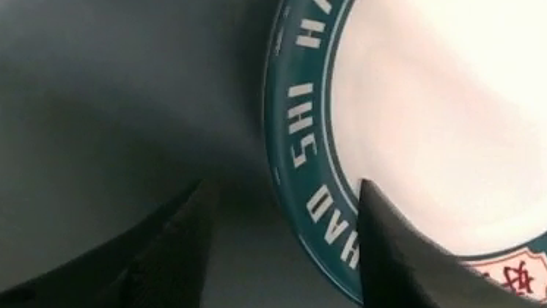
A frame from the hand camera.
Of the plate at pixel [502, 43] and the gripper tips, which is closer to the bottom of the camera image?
The gripper tips are nearer the bottom of the camera image than the plate at pixel [502, 43].
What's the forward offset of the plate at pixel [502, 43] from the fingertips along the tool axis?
That'd be 2.8 inches.
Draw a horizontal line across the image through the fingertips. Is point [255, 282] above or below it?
Point [255, 282] appears below the fingertips in the image.
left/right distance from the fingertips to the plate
Roughly 3.0 inches to the right for the plate.
